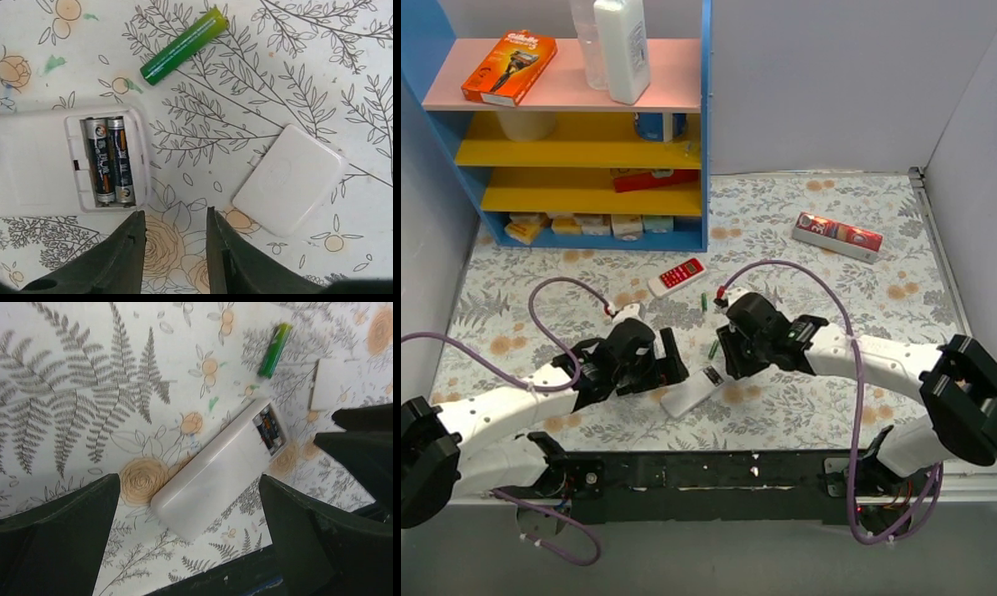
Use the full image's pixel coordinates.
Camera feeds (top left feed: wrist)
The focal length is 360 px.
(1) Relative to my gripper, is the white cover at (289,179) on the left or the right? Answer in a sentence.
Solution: Measured against the claw, the white cover at (289,179) lies right.
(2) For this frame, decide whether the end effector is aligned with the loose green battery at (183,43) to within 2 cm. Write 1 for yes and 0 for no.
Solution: 0
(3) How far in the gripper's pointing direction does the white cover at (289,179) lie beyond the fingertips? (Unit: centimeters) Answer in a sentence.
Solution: Looking down the gripper's axis, the fingertips are behind the white cover at (289,179) by 2.5 cm.
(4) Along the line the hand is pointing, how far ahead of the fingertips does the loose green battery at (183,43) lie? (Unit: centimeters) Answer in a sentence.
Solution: The forward offset of the loose green battery at (183,43) from the gripper's fingertips along the approach axis is 5.9 cm.
